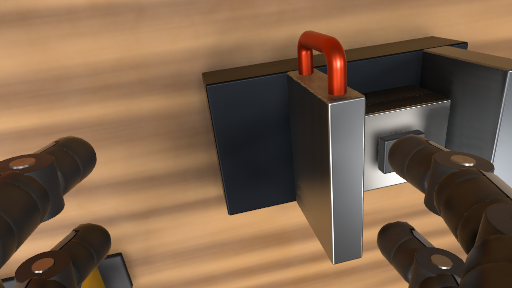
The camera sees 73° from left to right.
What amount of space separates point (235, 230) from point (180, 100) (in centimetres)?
16.6

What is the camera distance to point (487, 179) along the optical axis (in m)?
0.091

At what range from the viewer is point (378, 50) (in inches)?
12.71

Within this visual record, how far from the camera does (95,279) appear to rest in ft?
1.186

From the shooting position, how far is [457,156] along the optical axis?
0.105m

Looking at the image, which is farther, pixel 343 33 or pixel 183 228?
pixel 183 228

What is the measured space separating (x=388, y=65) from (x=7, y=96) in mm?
331

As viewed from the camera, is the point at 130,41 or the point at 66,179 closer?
the point at 66,179

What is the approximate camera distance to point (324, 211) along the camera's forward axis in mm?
257

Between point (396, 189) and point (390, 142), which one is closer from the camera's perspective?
point (390, 142)

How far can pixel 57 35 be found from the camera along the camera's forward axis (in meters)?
0.288

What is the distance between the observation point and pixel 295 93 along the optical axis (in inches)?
10.74

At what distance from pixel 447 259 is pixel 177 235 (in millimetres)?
319

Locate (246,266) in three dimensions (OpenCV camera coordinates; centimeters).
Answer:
(-1.2, 15.1, 42.8)

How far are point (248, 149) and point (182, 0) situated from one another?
140 mm

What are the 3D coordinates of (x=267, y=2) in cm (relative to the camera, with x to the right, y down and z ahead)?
(1.0, -12.7, 31.2)

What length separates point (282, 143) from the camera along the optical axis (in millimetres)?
315

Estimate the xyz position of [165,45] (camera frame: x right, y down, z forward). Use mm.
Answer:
(-80, -87, 309)

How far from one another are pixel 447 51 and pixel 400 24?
7.2 cm

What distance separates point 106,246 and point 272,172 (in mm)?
204

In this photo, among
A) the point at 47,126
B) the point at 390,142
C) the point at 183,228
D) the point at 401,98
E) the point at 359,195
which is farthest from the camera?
the point at 183,228

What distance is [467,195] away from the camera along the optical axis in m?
0.087

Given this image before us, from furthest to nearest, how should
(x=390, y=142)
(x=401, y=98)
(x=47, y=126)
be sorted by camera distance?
(x=47, y=126) → (x=401, y=98) → (x=390, y=142)
